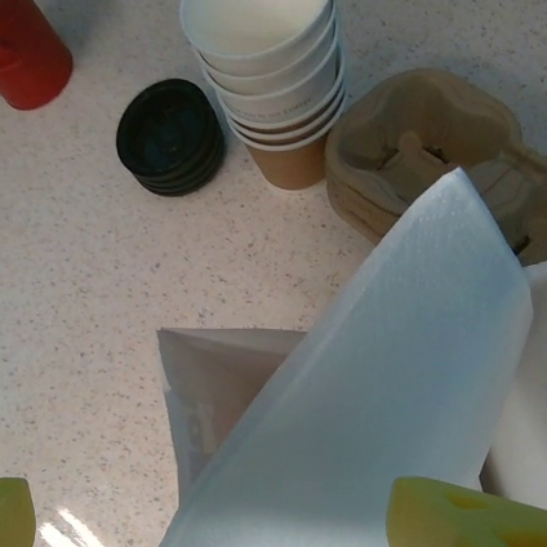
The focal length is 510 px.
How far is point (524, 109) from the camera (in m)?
0.401
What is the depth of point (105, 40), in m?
0.553
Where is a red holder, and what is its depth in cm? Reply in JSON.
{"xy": [7, 45], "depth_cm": 48.0}
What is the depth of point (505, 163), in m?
0.306
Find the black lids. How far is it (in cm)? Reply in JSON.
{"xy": [170, 136], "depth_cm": 43.4}
